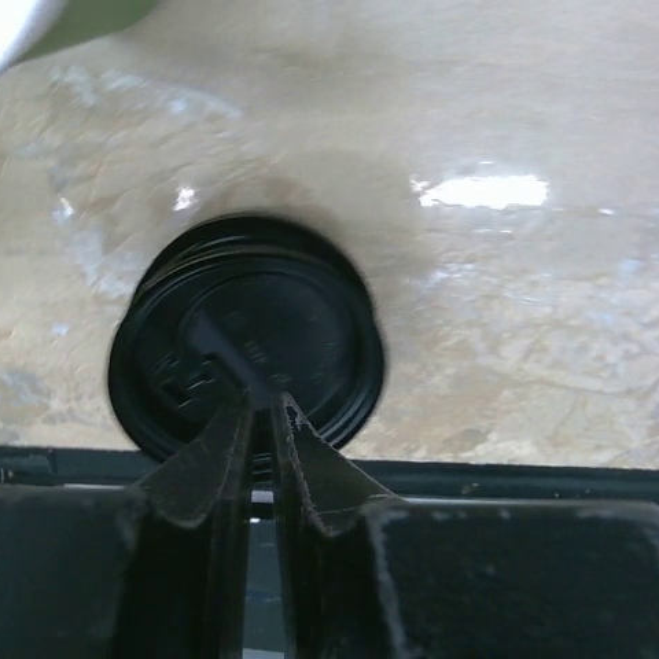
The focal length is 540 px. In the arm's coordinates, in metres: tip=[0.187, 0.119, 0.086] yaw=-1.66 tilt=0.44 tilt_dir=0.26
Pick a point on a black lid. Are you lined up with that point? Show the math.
Black lid: pixel (250, 302)
Going straight down, the gripper lands at: (281, 338)
Gap right in the picture ≈ -0.010 m
Gap up in the picture ≈ 0.014 m
Picture right, in the arm's axes = (cos(yaw), sin(yaw)) = (cos(-1.66), sin(-1.66)) = (-0.089, -0.996)
Picture up, in the arm's axes = (-sin(yaw), cos(yaw)) = (0.996, -0.089)
Move = gap right * picture right + gap up * picture up = -0.010 * (-0.089, -0.996) + 0.014 * (0.996, -0.089) = (0.015, 0.009) m
Goal = tip + move = (0.187, 0.119) + (0.015, 0.009) = (0.202, 0.128) m
Length of the move = sqrt(0.015^2 + 0.009^2) = 0.017 m
Lined up (within 0.02 m)? 0.017 < 0.02, so yes
